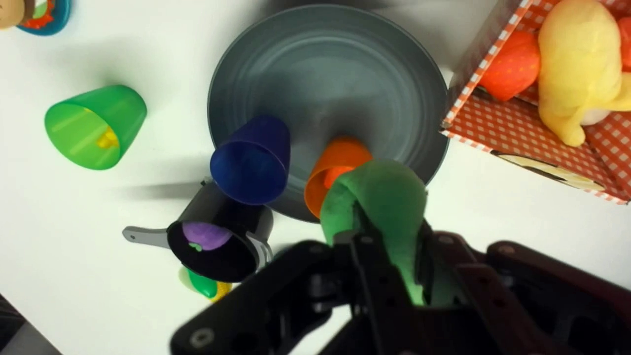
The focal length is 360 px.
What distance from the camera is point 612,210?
1.430 feet

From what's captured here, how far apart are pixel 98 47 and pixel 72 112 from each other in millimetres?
78

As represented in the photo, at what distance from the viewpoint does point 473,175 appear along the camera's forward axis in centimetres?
43.1

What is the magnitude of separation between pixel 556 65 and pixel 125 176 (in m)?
0.513

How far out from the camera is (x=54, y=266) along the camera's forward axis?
0.665 meters

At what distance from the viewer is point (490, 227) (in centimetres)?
47.5

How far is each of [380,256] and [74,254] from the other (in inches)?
27.31

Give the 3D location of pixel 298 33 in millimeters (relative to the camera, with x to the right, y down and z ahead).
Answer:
(-17, -138, 344)

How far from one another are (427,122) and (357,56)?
0.099 m

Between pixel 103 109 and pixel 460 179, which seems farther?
pixel 460 179

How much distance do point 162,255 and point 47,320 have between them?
432 mm

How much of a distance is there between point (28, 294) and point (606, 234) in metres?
1.011

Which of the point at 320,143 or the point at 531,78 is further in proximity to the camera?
the point at 320,143

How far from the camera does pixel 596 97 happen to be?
28.2 cm

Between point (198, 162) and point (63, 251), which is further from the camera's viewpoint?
point (63, 251)

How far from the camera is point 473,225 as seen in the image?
1.559ft

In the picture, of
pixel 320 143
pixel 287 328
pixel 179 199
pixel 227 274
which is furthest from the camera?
pixel 179 199

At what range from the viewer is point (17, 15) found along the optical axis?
0.334 metres

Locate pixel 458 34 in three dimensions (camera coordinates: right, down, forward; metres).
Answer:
(0.133, -0.135, 0.340)

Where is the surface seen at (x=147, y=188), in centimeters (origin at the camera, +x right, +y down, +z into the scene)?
(-24.1, 1.5, 51.4)

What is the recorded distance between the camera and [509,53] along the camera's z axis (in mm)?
293

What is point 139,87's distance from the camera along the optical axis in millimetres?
419

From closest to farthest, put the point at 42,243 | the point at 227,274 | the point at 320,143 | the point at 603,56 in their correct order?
the point at 603,56 < the point at 320,143 < the point at 227,274 < the point at 42,243
